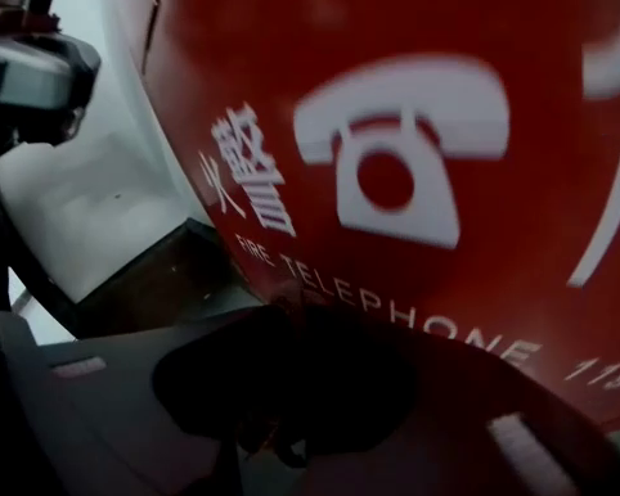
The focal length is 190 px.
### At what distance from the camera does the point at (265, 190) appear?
79 millimetres.

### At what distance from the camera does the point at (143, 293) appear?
317 millimetres.

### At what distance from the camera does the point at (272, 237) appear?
107 millimetres.

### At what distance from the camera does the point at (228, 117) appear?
60 millimetres.

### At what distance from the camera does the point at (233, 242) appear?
176 millimetres.

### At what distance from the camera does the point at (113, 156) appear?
235 millimetres.

